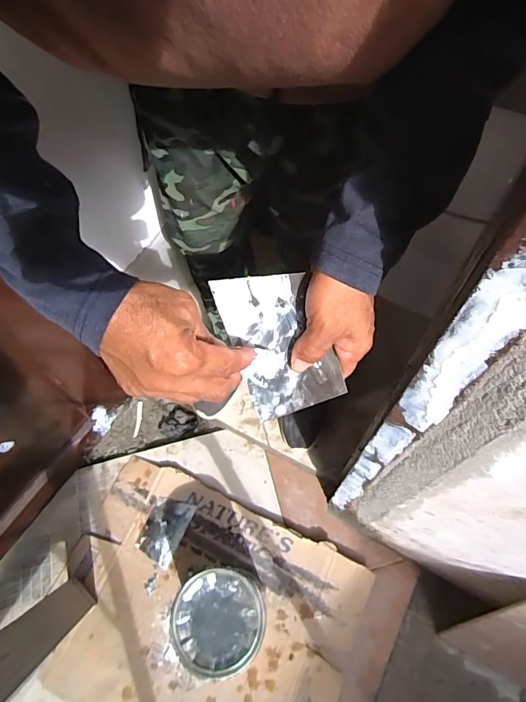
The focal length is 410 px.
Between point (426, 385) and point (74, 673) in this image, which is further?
point (74, 673)

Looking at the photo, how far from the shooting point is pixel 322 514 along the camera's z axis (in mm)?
1002

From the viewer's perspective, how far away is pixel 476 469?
39.8 cm

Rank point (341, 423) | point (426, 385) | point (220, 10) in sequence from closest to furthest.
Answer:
point (220, 10), point (426, 385), point (341, 423)

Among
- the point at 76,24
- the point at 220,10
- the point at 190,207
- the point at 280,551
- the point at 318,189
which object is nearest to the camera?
the point at 220,10

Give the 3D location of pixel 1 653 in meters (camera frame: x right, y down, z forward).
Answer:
(-0.346, 0.400, 0.549)

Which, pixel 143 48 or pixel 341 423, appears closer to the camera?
pixel 143 48

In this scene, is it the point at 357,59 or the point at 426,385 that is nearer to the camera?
the point at 357,59

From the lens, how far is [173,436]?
1.120 m

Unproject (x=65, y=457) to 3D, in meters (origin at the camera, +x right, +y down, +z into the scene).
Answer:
(-0.505, 0.272, 1.060)

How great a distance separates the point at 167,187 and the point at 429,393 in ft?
1.591

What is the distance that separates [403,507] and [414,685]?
1.668ft

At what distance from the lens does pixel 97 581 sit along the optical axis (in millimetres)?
940

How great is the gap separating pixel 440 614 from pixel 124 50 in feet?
3.638

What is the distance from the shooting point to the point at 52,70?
2.347 ft

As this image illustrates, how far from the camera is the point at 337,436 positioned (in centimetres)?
109.1

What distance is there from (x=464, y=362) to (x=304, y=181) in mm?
352

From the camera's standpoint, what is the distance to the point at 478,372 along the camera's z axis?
0.295 meters

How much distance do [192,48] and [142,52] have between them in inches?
1.48

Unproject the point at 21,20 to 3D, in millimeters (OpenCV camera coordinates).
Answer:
(-146, -200, 250)

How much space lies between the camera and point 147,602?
92.0 cm

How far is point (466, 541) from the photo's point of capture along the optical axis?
0.604m

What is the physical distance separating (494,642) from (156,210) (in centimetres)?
114.2
